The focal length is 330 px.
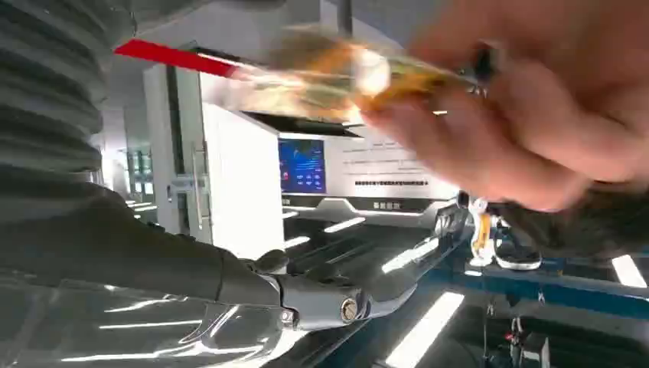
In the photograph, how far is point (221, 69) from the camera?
1.030 m

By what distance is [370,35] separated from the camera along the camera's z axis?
277.0 cm

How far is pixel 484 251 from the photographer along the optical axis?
1.709 m
